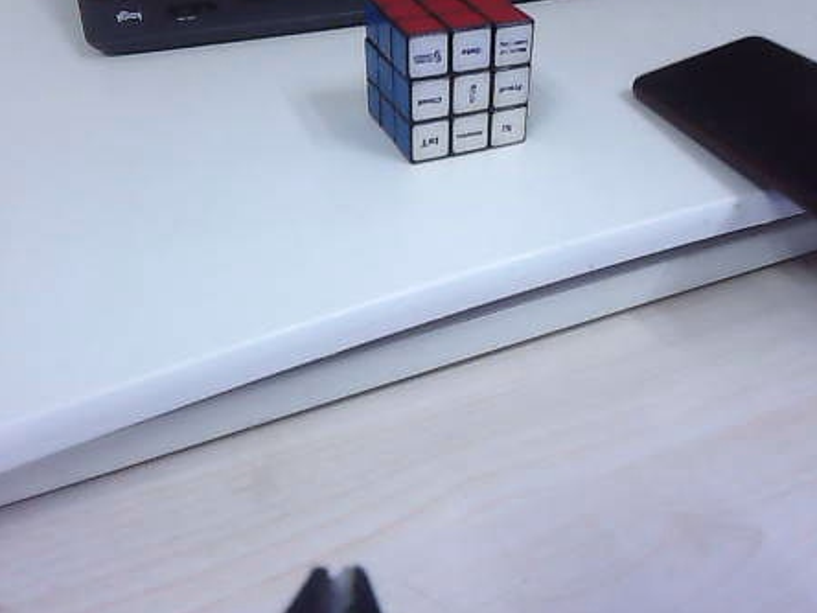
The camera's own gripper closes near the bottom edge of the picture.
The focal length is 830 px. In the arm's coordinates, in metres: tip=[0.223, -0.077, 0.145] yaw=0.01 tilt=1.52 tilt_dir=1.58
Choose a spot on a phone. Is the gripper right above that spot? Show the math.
Phone: pixel (810, 133)
Going straight down, the gripper lands: below the image
Error right in the image ~ 0.168 m
Error up in the image ~ 0.267 m
Image right, in the arm's axes = (cos(yaw), sin(yaw)) = (cos(0.01), sin(0.01)) = (1.000, 0.010)
Image up, in the arm's axes = (-sin(yaw), cos(yaw)) = (-0.010, 1.000)
Move = error right * image right + error up * image up = 0.168 * (1.000, 0.010) + 0.267 * (-0.010, 1.000) = (0.165, 0.269) m
New position = tip + move = (0.223, -0.077) + (0.165, 0.269) = (0.388, 0.192) m
Distance to move = sqrt(0.165**2 + 0.269**2) = 0.316 m
Lined up (within 0.02 m)? 0.316 >= 0.02, so no
